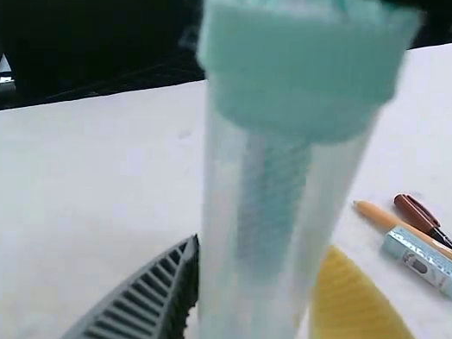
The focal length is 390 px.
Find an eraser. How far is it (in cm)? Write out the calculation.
Pixel: (402, 245)
Opposite edges: (417, 274), (435, 249)
Span in pixels = √((435 - 417)² + (274 - 249)²) = 31 px
Real span ≈ 2.2 cm
Distance = focal length × real span / span in pixels = 390 × 2.2 / 31 = 27.7 cm
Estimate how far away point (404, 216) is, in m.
0.332
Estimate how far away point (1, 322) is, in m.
0.259
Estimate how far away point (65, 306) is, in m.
0.268
